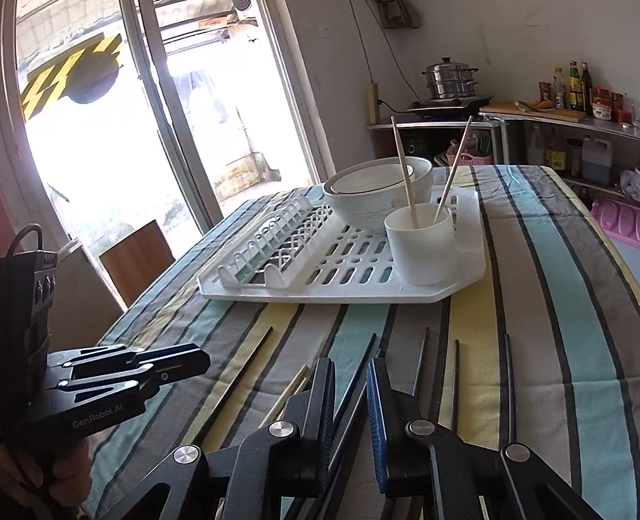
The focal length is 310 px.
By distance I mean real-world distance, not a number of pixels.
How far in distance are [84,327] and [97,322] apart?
0.061m

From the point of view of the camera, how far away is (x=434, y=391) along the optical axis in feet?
0.670

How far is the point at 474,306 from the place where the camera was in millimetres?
264

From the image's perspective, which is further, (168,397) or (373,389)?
(168,397)

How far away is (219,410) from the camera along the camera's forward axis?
0.809 ft

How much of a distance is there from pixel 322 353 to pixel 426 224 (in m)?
0.169

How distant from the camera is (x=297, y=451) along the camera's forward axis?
6.9 cm

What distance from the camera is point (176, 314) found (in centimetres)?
41.9

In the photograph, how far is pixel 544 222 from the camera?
1.125ft

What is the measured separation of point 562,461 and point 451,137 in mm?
1569

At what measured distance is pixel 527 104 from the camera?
99.3cm

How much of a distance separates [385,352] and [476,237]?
179 mm

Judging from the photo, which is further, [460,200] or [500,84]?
[500,84]

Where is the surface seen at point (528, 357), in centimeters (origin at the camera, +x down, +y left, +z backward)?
(7.4, -16.4, -19.6)

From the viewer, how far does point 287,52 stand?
4.269ft

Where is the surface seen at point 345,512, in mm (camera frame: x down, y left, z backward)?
(155, -12, -145)

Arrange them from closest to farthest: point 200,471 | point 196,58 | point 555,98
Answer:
point 200,471 < point 555,98 < point 196,58

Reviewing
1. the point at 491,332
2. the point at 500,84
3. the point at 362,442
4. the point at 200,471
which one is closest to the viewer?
the point at 200,471

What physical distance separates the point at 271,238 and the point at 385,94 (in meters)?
1.489

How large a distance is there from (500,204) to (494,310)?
241mm

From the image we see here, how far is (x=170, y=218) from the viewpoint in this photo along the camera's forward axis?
128.6 centimetres

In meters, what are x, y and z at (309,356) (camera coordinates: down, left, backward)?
(0.088, 0.011, -0.275)

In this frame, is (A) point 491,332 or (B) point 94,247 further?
(B) point 94,247
